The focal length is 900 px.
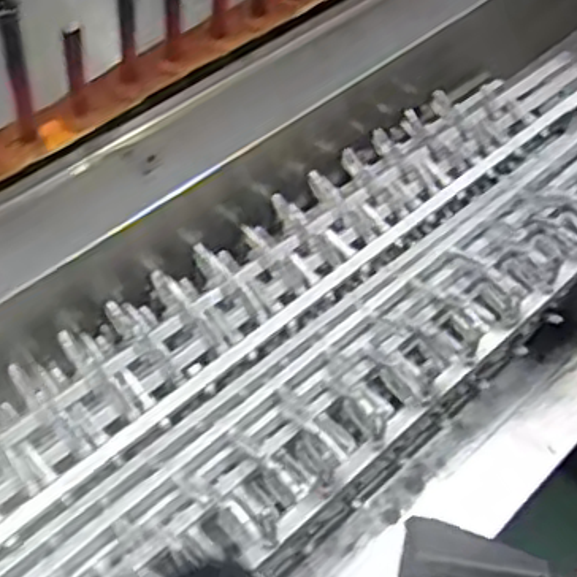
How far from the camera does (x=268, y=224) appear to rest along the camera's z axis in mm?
887

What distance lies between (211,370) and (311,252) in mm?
150

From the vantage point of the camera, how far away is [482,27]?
103.3 cm

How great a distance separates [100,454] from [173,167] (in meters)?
0.28

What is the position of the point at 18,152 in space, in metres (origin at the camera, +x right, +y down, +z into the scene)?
(-0.221, -0.111, 0.734)

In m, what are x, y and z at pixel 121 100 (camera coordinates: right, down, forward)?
(-0.146, -0.164, 0.778)

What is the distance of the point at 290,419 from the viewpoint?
74.6 cm

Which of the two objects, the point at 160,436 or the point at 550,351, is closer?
the point at 160,436

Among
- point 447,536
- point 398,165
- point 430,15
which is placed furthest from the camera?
point 430,15

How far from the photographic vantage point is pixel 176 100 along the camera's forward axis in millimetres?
826

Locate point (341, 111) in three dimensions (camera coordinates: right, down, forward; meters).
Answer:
(0.056, -0.185, 0.935)

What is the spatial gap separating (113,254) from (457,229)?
12.72 inches

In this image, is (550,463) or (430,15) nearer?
(550,463)

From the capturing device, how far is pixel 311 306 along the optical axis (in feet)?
2.63

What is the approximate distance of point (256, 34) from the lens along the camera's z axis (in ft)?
2.79

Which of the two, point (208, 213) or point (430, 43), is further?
point (430, 43)

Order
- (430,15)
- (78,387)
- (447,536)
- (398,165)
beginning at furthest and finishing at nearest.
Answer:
(430,15)
(398,165)
(78,387)
(447,536)

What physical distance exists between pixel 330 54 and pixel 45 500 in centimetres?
53.7

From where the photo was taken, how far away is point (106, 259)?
81.6 centimetres

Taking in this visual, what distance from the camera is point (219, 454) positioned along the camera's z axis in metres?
0.74

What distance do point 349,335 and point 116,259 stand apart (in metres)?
0.22

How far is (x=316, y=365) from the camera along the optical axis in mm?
765

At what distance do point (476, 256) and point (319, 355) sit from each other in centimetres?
19.2
